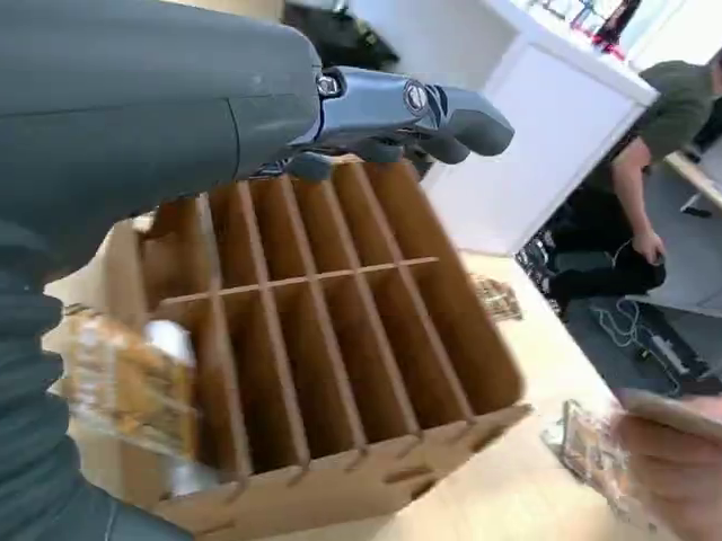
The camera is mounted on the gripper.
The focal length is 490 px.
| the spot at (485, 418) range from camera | 226 millimetres |
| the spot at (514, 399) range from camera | 240 millimetres |
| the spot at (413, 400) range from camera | 265 millimetres |
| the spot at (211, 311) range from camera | 253 millimetres |
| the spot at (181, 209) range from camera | 311 millimetres |
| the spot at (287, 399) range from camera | 224 millimetres |
